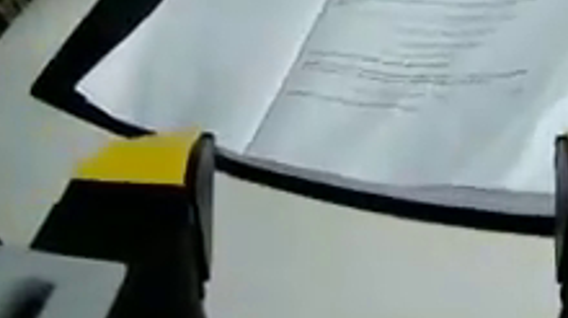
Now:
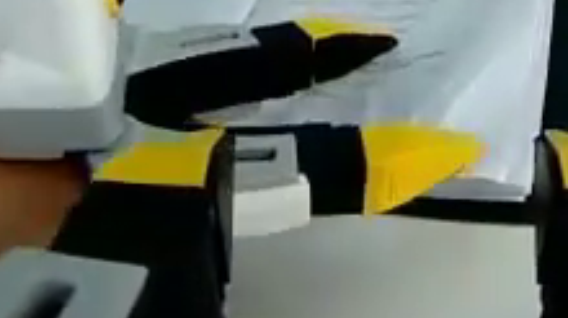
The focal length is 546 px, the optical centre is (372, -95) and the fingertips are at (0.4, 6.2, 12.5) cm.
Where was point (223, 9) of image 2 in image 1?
[287, 14]
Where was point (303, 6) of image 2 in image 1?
[373, 18]
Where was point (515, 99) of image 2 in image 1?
out of view
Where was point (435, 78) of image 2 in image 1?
[519, 97]
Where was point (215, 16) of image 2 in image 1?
[279, 21]
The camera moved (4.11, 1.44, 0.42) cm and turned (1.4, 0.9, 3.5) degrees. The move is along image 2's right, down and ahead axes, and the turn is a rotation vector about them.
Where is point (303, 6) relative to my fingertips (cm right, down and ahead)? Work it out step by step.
Same point in image 1: (373, 18)
Lens distortion: small
Without the rotation = (373, 18) rotated by (-1.4, -0.9, -3.5) degrees = (372, 32)
Parallax in x = 372 - 303 = 69 px
Pixels from centre = 372 - 372 = 0 px
Depth = (focal length * move right - pixels from centre * move ahead) / parallax = (546 * 4.11 - 0 * 0.42) / 69 = (2244.06 - 0) / 69 = 2244.06 / 69 = 32.5 cm
Right of the camera = (x - centre x) * depth / focal length = (303 - 372) * 32.5 / 546 = -4.1 cm
Down from the camera = (y - centre y) * depth / focal length = (6 - (-95)) * 32.5 / 546 = 6.0 cm
From the fingertips = (right, down, depth) - fingertips = (-4.1, 6.0, 32.5) - (0.4, 6.2, 12.5) = (-4.5, -0.2, 20.0) cm
Is that point where the fingertips would close? no
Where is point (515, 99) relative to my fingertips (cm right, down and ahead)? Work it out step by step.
Same point in image 1: out of view, so can't triangulate
Depth by eye: about 20.4 cm
Right of the camera: about 5.7 cm
Down from the camera: about 7.7 cm
From the fingertips = (right, down, depth) - fingertips = (5.7, 7.7, 20.4) - (0.4, 6.2, 12.5) = (5.3, 1.5, 7.9) cm
Is that point where the fingertips would close? no
